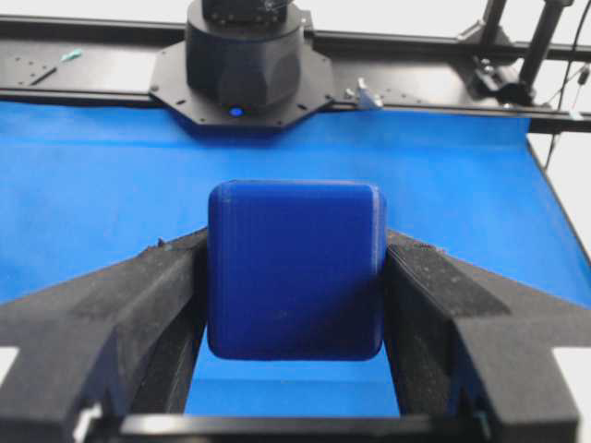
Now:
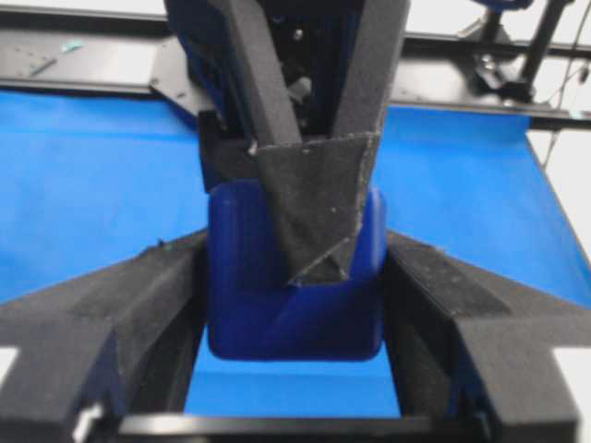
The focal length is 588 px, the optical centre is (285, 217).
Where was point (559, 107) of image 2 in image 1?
[559, 108]
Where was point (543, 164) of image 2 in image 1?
[544, 166]
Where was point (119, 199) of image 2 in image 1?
[119, 207]
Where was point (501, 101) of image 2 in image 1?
[501, 103]
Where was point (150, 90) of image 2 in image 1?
[150, 98]
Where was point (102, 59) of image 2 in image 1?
[102, 67]
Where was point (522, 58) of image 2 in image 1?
[522, 60]
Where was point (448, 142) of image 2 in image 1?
[448, 145]
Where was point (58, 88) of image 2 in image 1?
[58, 96]
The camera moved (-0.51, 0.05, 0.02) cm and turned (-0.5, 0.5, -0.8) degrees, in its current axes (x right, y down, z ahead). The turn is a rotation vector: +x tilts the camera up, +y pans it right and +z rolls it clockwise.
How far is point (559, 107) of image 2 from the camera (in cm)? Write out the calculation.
Match in image 1: (559, 108)
Lens distortion: small
Without the rotation = (559, 108) rotated by (0.5, -0.5, 0.8) degrees = (555, 107)
Parallax in x = 555 - 559 = -4 px, too small to triangulate
Estimated depth: about 66.9 cm
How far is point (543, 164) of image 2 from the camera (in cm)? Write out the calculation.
Match in image 1: (544, 166)
Lens distortion: small
Without the rotation = (544, 166) rotated by (0.5, -0.5, 0.8) degrees = (539, 165)
Parallax in x = 539 - 543 = -4 px, too small to triangulate
Estimated depth: about 61.1 cm
